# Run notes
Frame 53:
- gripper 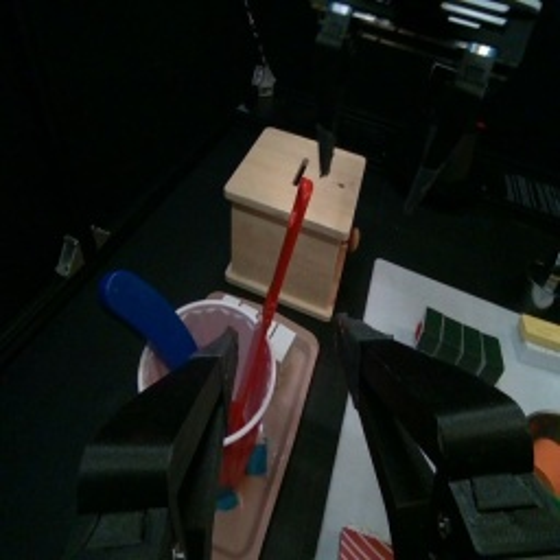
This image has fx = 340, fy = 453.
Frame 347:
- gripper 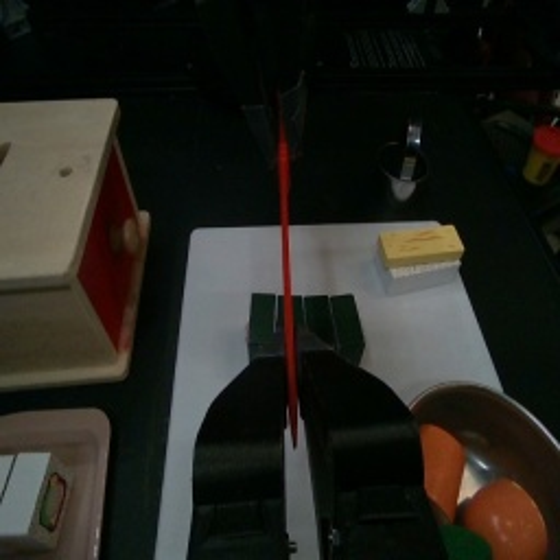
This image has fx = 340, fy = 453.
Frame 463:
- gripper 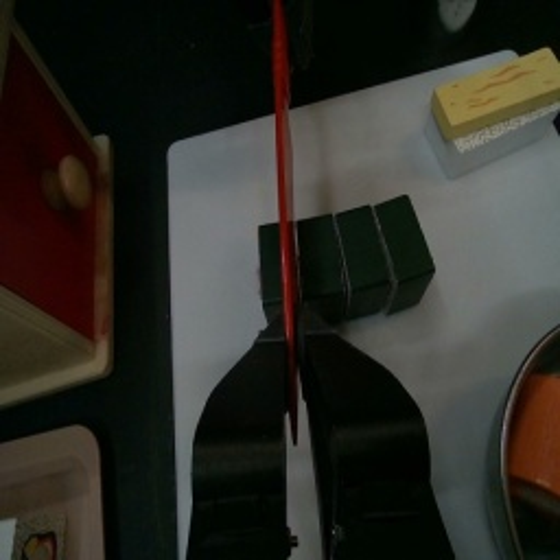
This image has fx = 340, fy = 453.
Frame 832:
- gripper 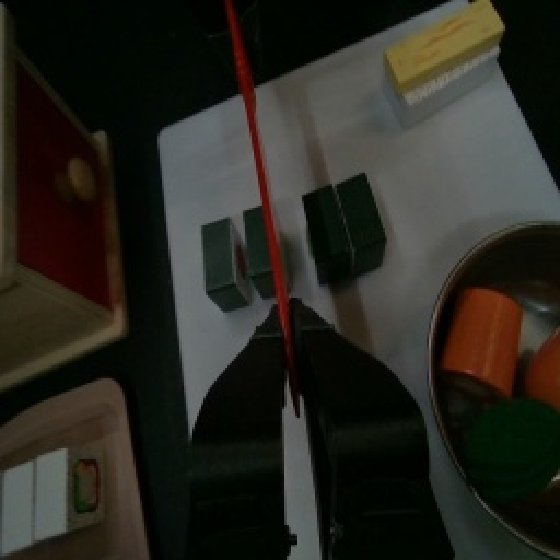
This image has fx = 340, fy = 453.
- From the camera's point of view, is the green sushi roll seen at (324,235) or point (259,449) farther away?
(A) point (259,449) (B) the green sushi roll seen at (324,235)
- B
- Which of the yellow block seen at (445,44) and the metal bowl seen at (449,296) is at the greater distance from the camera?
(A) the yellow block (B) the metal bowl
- A
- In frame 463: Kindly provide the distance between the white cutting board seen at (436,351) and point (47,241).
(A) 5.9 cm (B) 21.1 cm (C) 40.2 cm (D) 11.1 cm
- B
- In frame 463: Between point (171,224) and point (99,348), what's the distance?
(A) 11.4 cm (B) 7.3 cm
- B
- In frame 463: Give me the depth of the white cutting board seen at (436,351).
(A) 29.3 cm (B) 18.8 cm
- B
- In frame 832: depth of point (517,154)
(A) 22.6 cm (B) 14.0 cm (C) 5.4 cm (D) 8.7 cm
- A
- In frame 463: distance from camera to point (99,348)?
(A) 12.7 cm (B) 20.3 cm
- B
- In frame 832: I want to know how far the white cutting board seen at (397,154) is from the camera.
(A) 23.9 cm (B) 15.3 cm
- A
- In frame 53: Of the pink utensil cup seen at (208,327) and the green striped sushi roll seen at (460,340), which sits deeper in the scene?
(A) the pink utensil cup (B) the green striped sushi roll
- B
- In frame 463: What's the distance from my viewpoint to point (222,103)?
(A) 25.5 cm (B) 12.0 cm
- A
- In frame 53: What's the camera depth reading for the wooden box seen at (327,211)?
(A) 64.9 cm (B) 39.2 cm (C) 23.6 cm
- B
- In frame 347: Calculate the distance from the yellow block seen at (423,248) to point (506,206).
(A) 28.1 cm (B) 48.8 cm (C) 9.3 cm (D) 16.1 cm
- D
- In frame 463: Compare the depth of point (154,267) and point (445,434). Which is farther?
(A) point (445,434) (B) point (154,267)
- B
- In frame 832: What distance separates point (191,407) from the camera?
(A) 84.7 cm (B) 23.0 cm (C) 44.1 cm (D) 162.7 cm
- B
